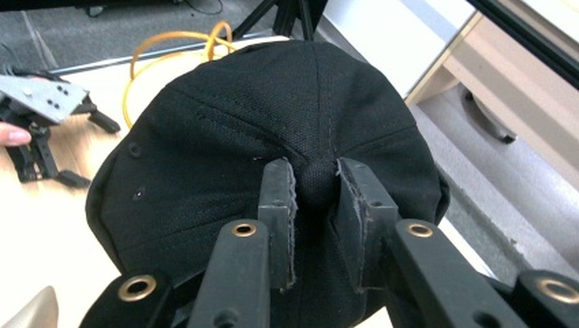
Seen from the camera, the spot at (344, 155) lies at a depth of 12.6 cm.
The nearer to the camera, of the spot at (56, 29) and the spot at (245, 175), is the spot at (245, 175).
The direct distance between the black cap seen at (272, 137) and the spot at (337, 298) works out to 6.7 cm.
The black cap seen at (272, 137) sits 11.5 cm from the camera.
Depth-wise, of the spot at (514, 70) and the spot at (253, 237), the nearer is the spot at (253, 237).
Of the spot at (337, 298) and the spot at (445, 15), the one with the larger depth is the spot at (445, 15).
